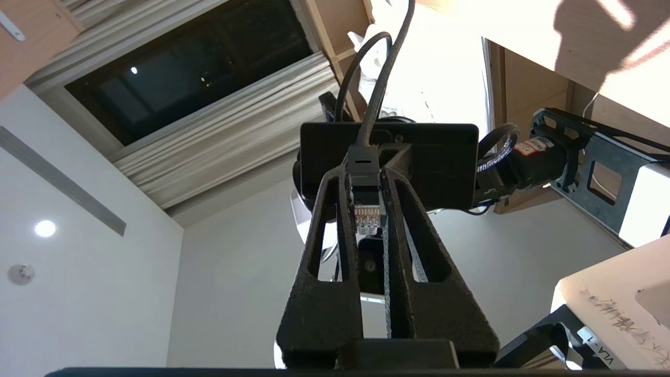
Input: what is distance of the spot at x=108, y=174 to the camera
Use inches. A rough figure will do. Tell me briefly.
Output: The spot at x=108, y=174 is at a depth of 93 in.
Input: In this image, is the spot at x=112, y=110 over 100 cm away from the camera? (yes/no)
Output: yes
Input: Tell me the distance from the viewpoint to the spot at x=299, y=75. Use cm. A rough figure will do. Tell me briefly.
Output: The range from the camera to the spot at x=299, y=75 is 237 cm.
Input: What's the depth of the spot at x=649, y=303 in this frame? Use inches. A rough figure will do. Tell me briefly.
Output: Relative to the camera, the spot at x=649, y=303 sits at a depth of 12 in.
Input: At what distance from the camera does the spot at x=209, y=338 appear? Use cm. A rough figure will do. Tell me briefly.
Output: The z-distance from the camera to the spot at x=209, y=338 is 213 cm.
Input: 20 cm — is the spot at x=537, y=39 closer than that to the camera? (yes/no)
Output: no
